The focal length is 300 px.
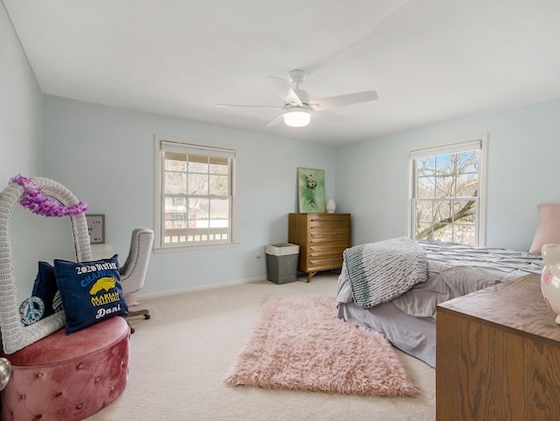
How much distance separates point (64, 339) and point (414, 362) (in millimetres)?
2274

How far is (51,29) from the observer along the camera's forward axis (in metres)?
2.01

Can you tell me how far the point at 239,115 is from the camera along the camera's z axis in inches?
146

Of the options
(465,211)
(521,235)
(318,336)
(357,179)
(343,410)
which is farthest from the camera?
(357,179)

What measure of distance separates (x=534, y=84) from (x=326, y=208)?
3.20 m

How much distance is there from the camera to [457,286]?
203 centimetres

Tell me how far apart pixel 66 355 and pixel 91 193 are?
2275 millimetres

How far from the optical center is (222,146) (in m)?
4.23

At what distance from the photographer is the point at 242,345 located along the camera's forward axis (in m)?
2.47

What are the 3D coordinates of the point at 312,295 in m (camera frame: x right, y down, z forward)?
(0.42, 1.08, 3.78)

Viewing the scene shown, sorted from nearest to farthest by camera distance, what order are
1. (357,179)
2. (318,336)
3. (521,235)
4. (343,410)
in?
(343,410)
(318,336)
(521,235)
(357,179)

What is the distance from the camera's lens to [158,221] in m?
3.80

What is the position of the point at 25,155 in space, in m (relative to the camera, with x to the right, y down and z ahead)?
(-1.99, -0.43, 2.42)

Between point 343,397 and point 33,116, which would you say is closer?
point 343,397

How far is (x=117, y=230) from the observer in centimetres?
355

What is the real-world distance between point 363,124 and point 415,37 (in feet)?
6.74

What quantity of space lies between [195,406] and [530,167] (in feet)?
12.4

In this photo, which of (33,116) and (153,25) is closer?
(153,25)

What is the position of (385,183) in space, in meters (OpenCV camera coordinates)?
(1.63, -0.42, 4.55)

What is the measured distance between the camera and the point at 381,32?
190 cm

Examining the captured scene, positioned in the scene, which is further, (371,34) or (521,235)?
(521,235)

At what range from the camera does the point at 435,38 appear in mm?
1939

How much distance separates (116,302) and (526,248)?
152 inches
